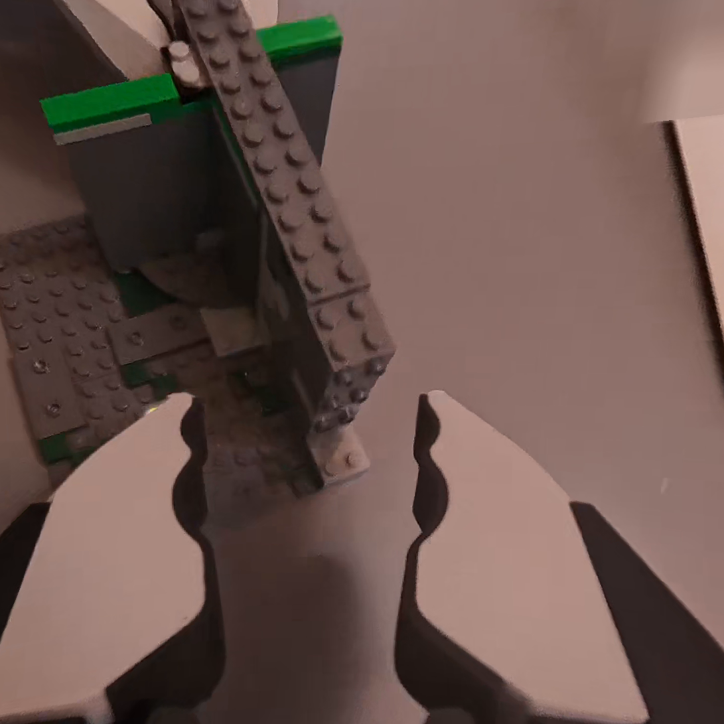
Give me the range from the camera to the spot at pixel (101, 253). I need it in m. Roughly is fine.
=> 0.20
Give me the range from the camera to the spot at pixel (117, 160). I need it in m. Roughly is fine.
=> 0.15
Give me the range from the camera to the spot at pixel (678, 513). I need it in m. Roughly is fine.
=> 0.21
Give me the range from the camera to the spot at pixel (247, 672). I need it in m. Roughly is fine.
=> 0.15
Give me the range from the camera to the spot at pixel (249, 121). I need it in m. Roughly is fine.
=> 0.14
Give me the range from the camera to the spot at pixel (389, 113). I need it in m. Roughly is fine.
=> 0.25
